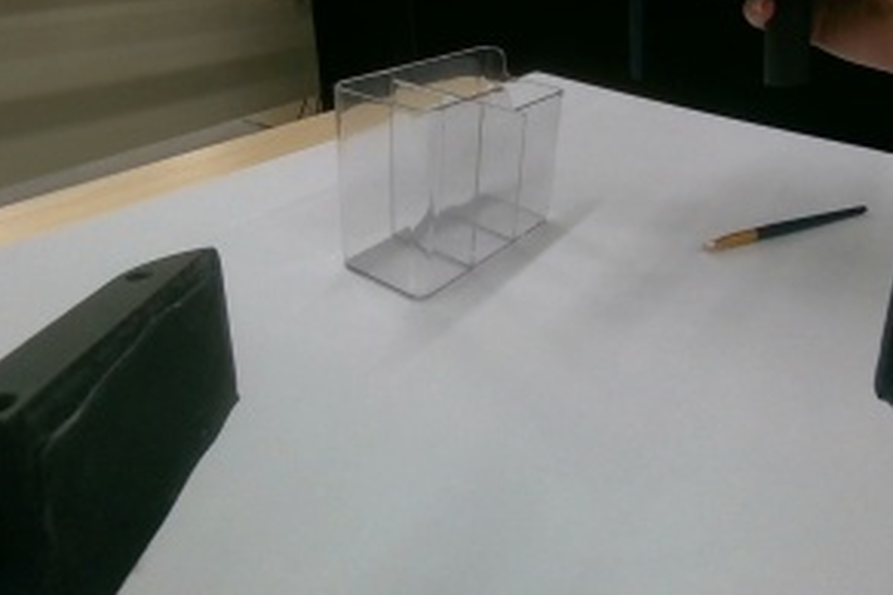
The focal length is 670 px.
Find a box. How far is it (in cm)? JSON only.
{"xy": [449, 127], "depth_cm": 30.6}
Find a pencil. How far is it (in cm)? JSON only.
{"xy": [771, 231], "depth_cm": 42.0}
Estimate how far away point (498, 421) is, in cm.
26.7
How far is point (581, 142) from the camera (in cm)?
55.6
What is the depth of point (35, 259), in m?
0.349
